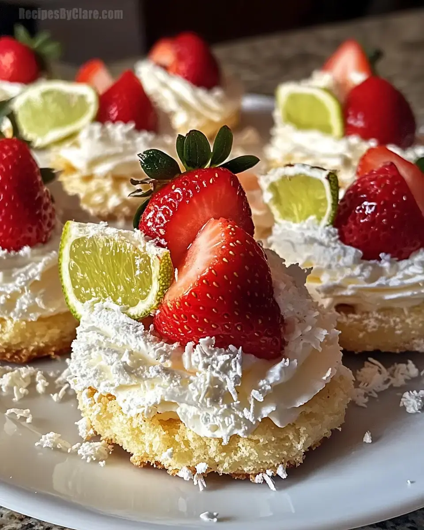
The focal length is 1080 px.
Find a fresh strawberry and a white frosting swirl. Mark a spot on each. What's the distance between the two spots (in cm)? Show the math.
Fresh strawberry: pixel (223, 294), depth: about 27.1 cm
White frosting swirl: pixel (209, 367), depth: about 27.1 cm
Difference in the image plane: about 1.9 cm
Depth difference = 27.1 - 27.1 = 0.0 cm
Total distance = sqrt(difference in the image plane^2 + depth difference^2) = sqrt(1.9^2 + 0.0^2) = 1.9 cm
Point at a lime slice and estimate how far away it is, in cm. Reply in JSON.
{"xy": [111, 268], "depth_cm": 29.2}
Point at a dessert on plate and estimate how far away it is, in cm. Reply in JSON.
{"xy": [201, 329], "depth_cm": 27.4}
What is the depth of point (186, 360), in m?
0.274
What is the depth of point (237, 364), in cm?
27.2
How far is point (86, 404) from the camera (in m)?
0.290
